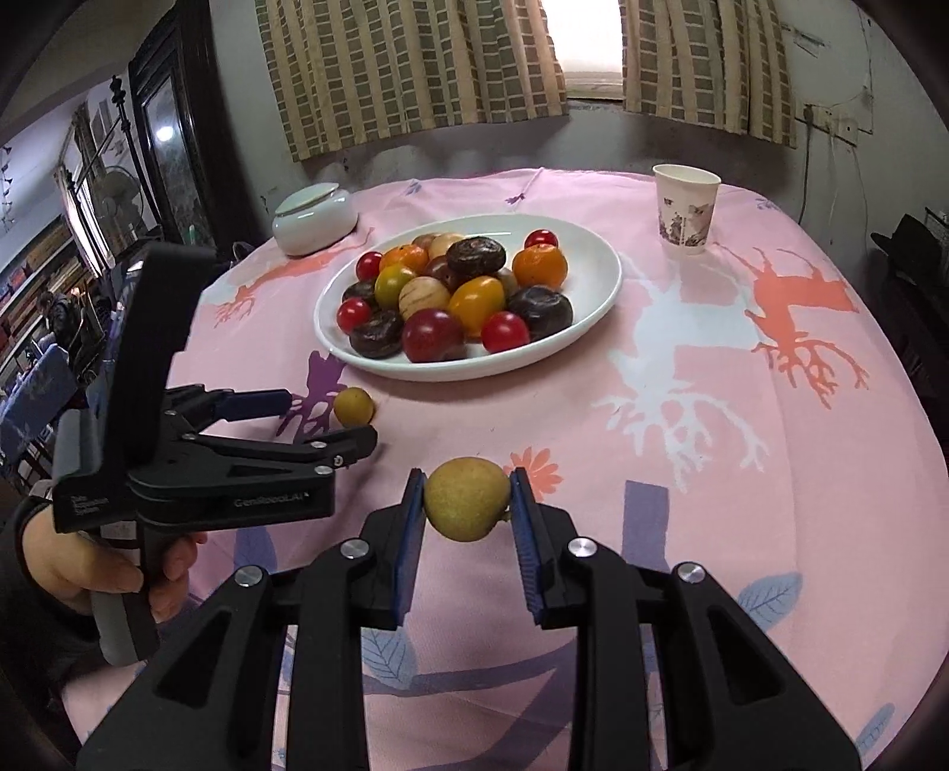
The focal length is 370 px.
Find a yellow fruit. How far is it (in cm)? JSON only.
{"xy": [469, 491], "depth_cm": 10.5}
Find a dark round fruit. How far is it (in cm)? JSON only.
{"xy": [479, 255], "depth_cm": 24.4}
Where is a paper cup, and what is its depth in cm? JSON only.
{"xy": [687, 191], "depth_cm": 25.8}
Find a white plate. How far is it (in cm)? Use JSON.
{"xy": [591, 287], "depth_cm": 27.3}
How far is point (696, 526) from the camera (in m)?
0.141
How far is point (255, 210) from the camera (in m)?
1.273
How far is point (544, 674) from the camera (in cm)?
11.3
